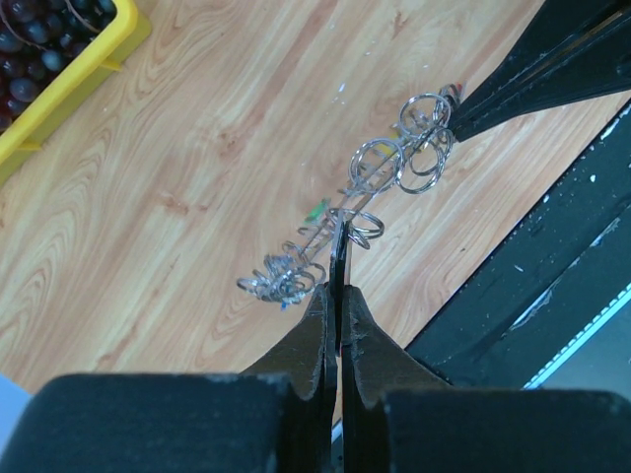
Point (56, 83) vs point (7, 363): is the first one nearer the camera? yes
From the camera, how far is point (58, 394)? 0.034 m
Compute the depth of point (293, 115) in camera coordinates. 0.413 m
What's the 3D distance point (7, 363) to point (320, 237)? 0.429 m
